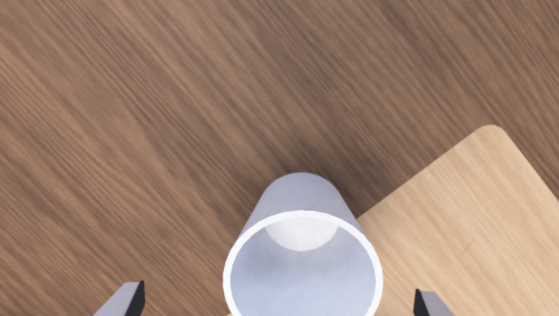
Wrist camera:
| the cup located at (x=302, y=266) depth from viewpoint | 32.7cm |
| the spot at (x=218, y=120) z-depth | 32.3cm |
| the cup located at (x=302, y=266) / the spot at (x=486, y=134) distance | 12.4cm |
